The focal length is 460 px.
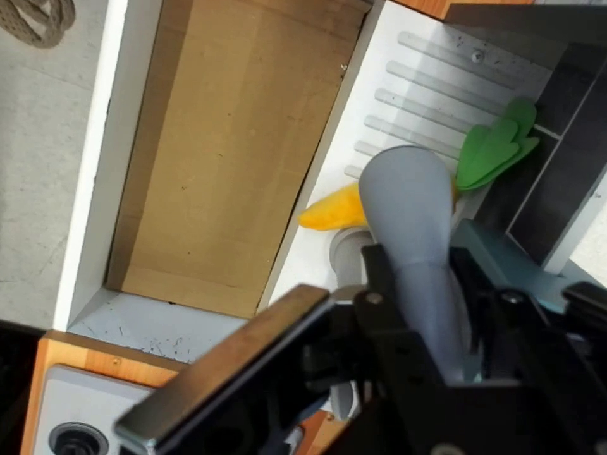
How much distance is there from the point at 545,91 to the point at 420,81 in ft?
0.271

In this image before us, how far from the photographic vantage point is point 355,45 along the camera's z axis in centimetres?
38.6

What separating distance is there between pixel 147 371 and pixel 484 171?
30.8cm

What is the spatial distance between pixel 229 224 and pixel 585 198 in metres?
0.302

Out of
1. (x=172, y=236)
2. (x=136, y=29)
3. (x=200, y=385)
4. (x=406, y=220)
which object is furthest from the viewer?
(x=172, y=236)

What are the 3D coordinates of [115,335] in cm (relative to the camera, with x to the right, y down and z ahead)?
(-15.9, 9.2, 41.1)

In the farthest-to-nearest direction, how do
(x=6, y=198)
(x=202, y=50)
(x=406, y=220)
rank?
(x=6, y=198)
(x=202, y=50)
(x=406, y=220)

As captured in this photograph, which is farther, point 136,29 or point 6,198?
point 6,198

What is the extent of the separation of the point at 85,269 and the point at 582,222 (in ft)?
1.190

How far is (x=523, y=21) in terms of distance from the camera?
18.1 cm

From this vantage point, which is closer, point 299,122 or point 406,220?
point 406,220

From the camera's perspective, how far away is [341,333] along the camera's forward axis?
0.121 m

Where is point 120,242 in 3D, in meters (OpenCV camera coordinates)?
(-0.167, 0.014, 0.443)

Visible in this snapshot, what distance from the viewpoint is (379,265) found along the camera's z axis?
0.489 feet

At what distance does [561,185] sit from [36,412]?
0.439 m

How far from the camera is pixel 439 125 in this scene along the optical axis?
0.308 metres

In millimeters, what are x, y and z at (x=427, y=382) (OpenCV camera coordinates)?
(24, 29, 86)

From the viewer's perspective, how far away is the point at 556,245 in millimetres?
236

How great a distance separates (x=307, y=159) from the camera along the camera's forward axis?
0.423 m

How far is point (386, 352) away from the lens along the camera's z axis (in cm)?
9.6

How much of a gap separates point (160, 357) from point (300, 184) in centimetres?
19.2

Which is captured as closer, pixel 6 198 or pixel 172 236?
pixel 172 236

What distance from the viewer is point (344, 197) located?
309mm
